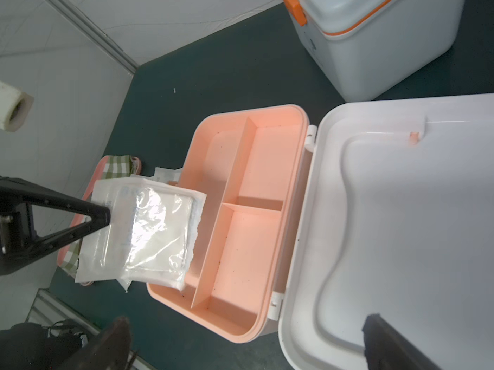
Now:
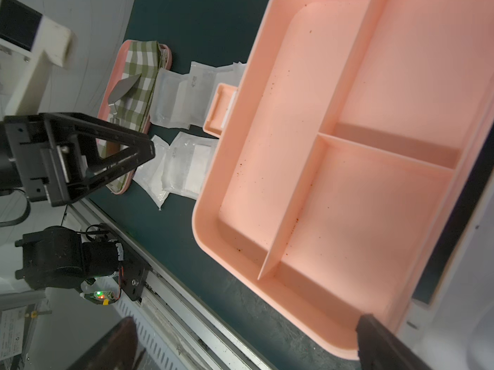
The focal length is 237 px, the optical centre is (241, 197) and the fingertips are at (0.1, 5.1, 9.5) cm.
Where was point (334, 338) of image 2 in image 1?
[237, 332]
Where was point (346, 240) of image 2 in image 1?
[248, 268]
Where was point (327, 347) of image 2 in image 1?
[230, 337]
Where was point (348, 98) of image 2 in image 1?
[242, 181]
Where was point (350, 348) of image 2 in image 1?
[244, 334]
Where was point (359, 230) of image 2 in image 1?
[253, 260]
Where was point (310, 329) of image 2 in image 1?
[225, 331]
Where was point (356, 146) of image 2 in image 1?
[243, 207]
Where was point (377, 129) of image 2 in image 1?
[255, 197]
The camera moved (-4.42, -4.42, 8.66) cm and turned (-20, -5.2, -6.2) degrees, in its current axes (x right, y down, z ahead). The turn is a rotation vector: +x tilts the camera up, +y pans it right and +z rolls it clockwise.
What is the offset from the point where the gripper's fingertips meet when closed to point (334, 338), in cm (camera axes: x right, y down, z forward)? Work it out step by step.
In image 1: (237, 332)
Lens distortion: small
Without the rotation = (237, 332) rotated by (20, 5.2, 6.2) degrees = (249, 238)
Shift in y = 238 − 338 = -100 px
Pixels from centre = 238 − 197 = 41 px
Depth = (focal length × move down − pixels from centre × move ahead) / shift = (237 × (-4.42) − 41 × 8.66) / (-100) = (-1047.54 − 355.06) / (-100) = -1402.6 / (-100) = 14.0 cm
Right of the camera ≈ 5.4 cm
Down from the camera ≈ 7.8 cm
Offset = (right, down, depth) − fingertips = (5.4, 7.8, 14.0) − (0.1, 5.1, 9.5) = (5.3, 2.7, 4.5) cm
Between the fingers? no
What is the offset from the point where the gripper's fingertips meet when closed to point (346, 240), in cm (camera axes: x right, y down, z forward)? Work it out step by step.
In image 1: (248, 268)
Lens distortion: small
Without the rotation = (248, 268) rotated by (20, 5.2, 6.2) degrees = (266, 185)
Shift in x = 266 − 346 = -80 px
Pixels from centre = 266 − 241 = 25 px
Depth = (focal length × move right − pixels from centre × move ahead) / shift = (237 × (-4.42) − 25 × 8.66) / (-80) = (-1047.54 − 216.5) / (-80) = -1264.04 / (-80) = 15.8 cm
Right of the camera ≈ 7.0 cm
Down from the camera ≈ 2.7 cm
Offset = (right, down, depth) − fingertips = (7.0, 2.7, 15.8) − (0.1, 5.1, 9.5) = (6.9, -2.4, 6.3) cm
Between the fingers? no
